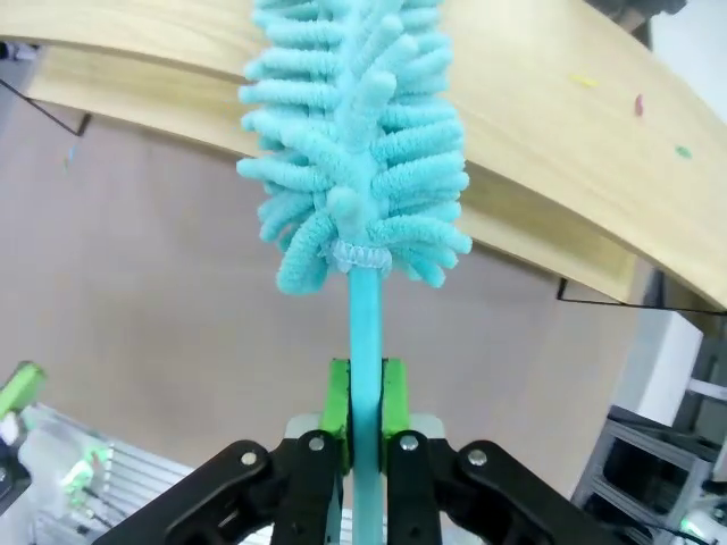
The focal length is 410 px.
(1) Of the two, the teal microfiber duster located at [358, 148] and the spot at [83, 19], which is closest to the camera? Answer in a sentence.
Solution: The teal microfiber duster located at [358, 148] is the nearer one.
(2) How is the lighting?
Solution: The scene is brightly lit, with some washed-out areas near the edges.
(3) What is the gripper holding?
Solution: The gripper is holding the handle of a teal, fluffy duster.
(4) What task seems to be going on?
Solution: Dusting or cleaning a table
